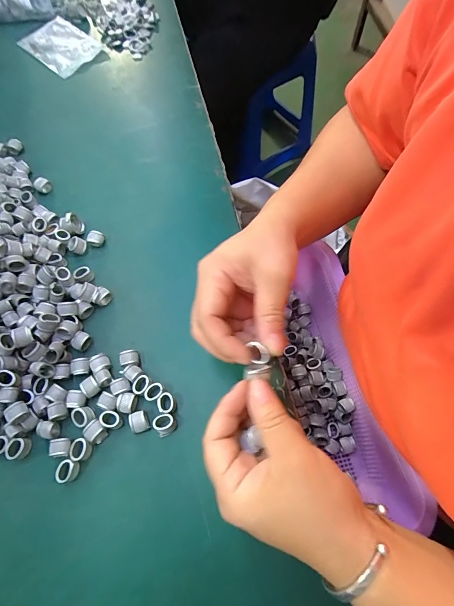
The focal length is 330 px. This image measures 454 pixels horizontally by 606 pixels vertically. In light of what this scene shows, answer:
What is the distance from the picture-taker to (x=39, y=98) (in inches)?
19.06

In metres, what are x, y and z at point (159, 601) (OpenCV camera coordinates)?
(-0.047, 0.209, 0.230)

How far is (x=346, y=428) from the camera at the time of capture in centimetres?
36.4

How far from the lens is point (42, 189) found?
0.38 metres

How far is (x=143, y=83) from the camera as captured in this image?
0.45 meters

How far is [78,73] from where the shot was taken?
462mm

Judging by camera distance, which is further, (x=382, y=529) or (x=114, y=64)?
(x=114, y=64)

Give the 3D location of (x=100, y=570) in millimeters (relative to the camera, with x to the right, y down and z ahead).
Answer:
(-91, 193, 238)

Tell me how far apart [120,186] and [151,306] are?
159 millimetres

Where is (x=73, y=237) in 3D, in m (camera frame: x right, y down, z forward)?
(-0.160, -0.069, 0.344)

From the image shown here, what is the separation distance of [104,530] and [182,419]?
0.10 metres

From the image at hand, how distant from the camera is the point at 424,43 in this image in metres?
0.19

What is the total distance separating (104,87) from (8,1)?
23.3 centimetres

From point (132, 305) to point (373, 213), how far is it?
0.23 m

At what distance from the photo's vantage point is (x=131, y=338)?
0.31 metres

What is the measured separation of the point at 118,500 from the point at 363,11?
1831 mm

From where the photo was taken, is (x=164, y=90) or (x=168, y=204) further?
(x=164, y=90)

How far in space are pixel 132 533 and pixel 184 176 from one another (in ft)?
1.16

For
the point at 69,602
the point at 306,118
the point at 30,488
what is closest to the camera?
the point at 69,602

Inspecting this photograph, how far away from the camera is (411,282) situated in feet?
0.64

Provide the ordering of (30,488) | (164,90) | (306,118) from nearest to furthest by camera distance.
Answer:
(30,488) < (164,90) < (306,118)

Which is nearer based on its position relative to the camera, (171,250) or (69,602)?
(69,602)

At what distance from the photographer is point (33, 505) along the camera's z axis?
25.4 centimetres
